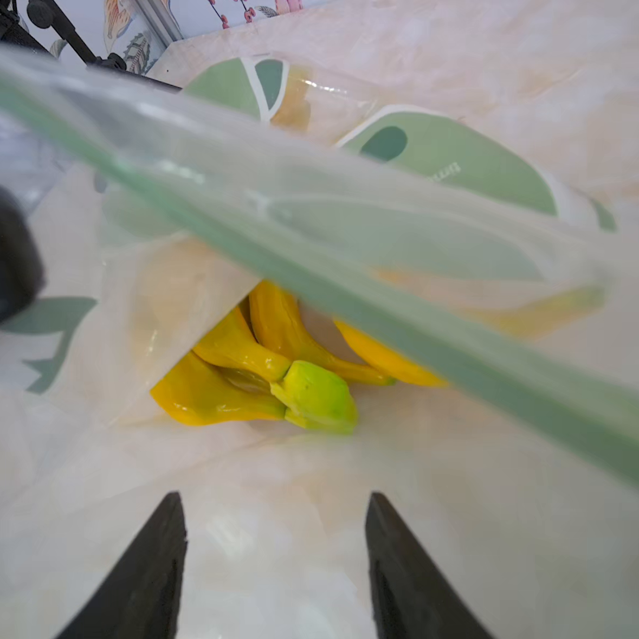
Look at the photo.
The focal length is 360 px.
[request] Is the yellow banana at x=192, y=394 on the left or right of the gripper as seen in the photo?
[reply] left
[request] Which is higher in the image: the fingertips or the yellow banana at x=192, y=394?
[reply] the yellow banana at x=192, y=394
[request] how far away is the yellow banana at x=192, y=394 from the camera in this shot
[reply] 182 mm
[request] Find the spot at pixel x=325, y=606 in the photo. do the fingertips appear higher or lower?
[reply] higher
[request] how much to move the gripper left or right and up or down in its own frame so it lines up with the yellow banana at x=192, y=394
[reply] left: 45 mm; down: 28 mm
